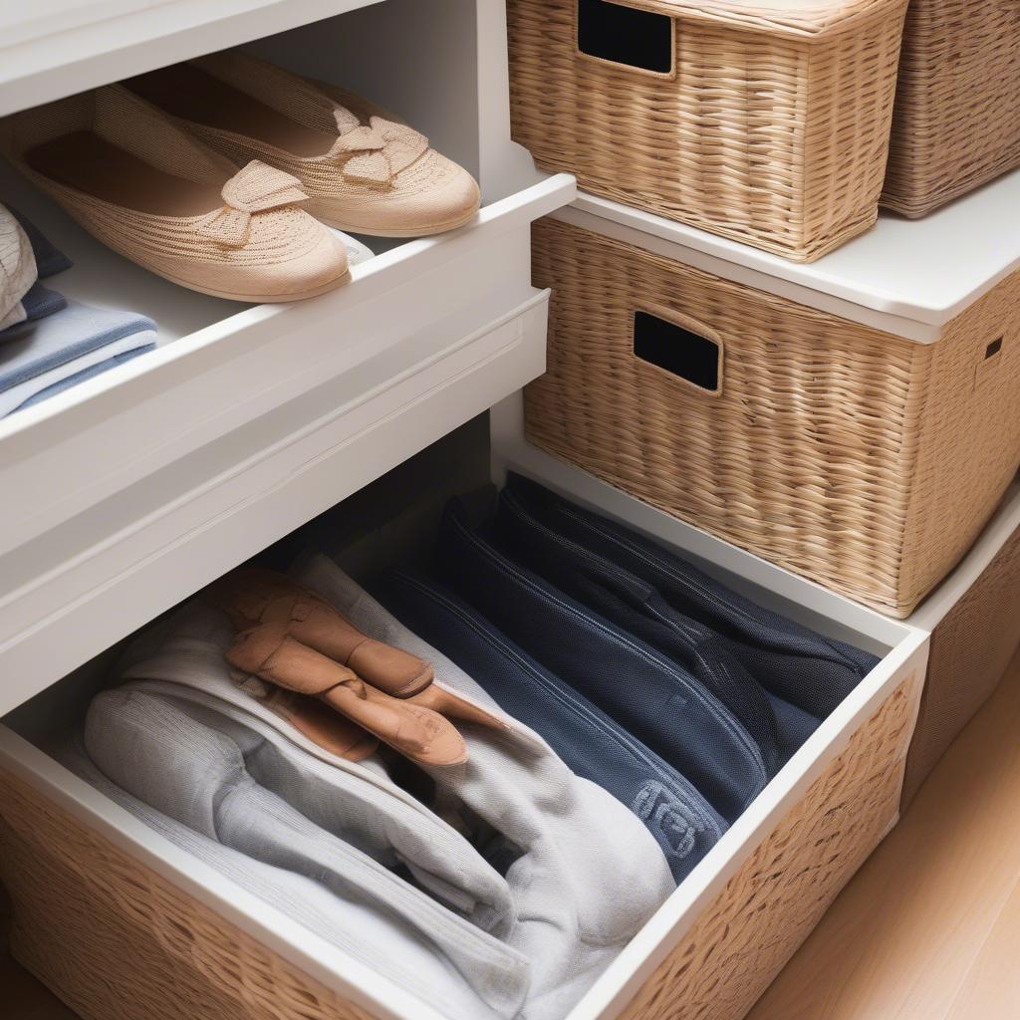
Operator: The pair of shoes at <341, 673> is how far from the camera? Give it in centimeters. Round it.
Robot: The pair of shoes at <341, 673> lies at roughly 118 cm from the camera.
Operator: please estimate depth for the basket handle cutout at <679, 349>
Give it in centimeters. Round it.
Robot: The z-distance from the camera to the basket handle cutout at <679, 349> is 135 cm.
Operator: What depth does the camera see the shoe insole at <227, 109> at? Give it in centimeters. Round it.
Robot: The distance from the camera to the shoe insole at <227, 109> is 122 cm.
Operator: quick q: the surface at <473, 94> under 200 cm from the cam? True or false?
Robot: true
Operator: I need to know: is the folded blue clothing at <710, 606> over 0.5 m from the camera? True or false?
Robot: true
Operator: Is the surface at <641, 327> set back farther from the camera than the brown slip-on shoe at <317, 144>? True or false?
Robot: true
